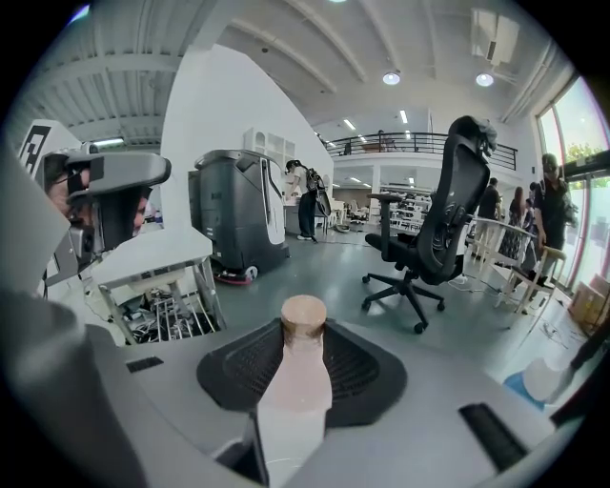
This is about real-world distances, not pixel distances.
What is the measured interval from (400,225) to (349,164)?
133.32 inches

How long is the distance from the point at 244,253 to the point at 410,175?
283.85 inches

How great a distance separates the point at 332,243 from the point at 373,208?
3.972 metres

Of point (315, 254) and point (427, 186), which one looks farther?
point (427, 186)

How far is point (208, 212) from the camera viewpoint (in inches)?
40.52

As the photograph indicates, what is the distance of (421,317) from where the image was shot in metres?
0.657

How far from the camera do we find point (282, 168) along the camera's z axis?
2486 mm

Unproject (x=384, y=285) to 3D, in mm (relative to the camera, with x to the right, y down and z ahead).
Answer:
(737, 364, 1208)

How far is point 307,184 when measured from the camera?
2.263 m

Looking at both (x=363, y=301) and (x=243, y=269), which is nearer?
(x=363, y=301)

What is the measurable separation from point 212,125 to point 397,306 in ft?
9.701

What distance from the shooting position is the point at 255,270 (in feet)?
4.111

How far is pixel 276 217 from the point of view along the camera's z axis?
134.6cm

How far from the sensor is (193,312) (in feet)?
3.009

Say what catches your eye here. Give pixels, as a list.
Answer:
- tan-capped bottle [294,376]

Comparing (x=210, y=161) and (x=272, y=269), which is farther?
(x=272, y=269)

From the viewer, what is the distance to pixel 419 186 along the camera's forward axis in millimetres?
5192

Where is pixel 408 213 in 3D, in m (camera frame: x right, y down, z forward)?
(4.246, -1.330, 5.082)
